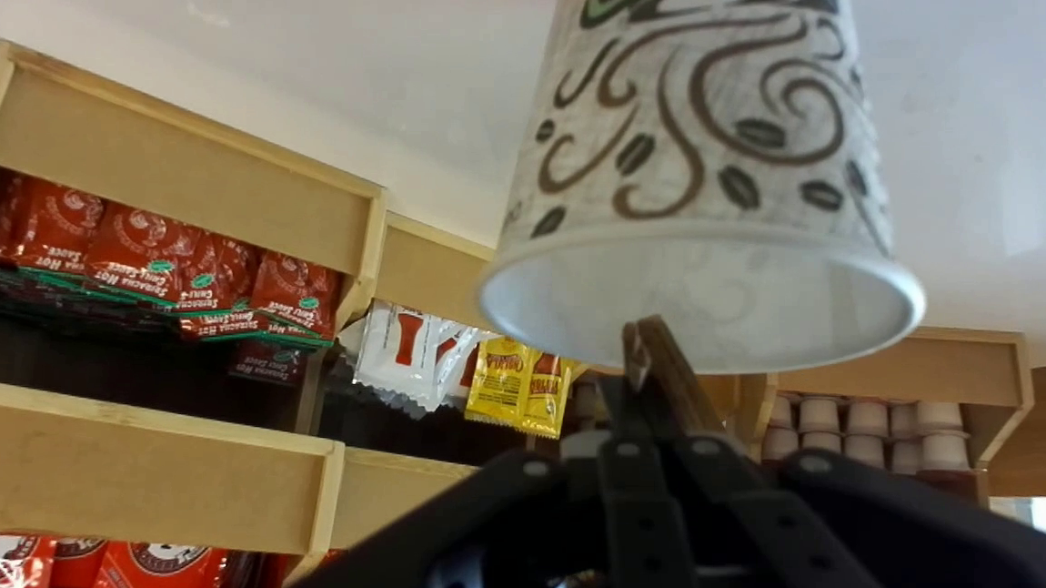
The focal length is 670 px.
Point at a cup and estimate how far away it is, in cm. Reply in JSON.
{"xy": [699, 173], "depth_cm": 10.8}
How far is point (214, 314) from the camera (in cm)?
30.5
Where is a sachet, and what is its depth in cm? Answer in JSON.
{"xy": [671, 370], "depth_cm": 15.5}
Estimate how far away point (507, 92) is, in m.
0.26
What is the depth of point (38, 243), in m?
0.27
